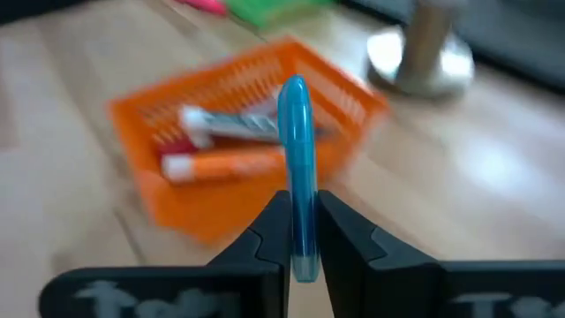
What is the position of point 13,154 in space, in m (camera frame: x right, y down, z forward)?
(-0.227, -0.002, 0.241)

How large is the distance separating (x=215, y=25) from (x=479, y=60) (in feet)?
1.036

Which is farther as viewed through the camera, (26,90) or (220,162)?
(26,90)

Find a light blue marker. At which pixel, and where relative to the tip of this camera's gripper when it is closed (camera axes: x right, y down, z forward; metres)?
[296, 168], offset (-0.004, -0.014, 0.008)

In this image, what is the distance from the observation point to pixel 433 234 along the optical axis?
7.40 inches

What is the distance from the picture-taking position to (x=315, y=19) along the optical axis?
0.383 m

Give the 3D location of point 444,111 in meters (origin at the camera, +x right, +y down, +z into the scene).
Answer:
(0.150, -0.041, 0.262)

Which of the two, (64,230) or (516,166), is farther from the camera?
(516,166)

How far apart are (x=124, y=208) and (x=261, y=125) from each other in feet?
0.378

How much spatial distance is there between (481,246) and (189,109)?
0.718 ft

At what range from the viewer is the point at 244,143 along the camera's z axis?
229 millimetres

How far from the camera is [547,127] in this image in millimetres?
246

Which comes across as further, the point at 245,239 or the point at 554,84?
the point at 554,84

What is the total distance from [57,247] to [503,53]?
41.2cm

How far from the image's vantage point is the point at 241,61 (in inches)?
8.84

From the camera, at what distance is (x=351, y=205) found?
0.201 meters

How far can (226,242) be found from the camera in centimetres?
18.6

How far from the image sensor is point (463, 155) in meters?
0.230
